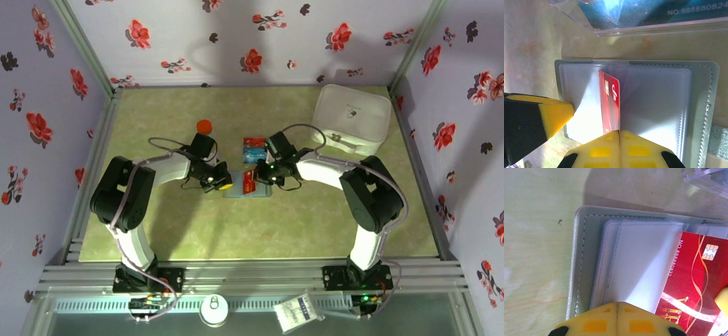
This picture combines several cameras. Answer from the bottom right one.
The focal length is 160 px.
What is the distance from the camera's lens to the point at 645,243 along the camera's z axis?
8.8 centimetres

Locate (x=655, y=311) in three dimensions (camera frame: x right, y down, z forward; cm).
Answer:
(3.1, 4.6, 12.6)

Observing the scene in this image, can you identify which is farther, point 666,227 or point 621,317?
point 666,227

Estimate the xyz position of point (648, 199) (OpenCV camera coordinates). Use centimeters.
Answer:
(1.8, -2.8, 8.6)

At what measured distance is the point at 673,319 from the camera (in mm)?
129

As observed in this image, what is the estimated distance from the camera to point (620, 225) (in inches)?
2.86

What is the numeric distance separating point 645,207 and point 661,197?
12 millimetres

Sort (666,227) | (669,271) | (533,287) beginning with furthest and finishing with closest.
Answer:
(669,271) > (666,227) > (533,287)

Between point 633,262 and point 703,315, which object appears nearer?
point 633,262

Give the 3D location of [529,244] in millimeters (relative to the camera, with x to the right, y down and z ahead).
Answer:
(-33, -3, 61)

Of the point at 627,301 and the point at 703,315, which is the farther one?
the point at 703,315

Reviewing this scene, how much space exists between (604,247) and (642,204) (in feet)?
0.109

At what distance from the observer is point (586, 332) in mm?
61

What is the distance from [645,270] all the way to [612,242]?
0.115ft

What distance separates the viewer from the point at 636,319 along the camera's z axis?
71 mm

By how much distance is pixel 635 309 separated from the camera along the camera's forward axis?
3.16 inches

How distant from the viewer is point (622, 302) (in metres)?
0.088

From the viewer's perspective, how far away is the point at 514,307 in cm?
6.8

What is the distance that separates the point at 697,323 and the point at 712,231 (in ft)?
0.250

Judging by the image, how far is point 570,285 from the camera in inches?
3.07

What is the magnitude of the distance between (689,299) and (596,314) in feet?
0.269

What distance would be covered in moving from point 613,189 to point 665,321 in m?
0.063

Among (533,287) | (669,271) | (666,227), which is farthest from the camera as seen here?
(669,271)
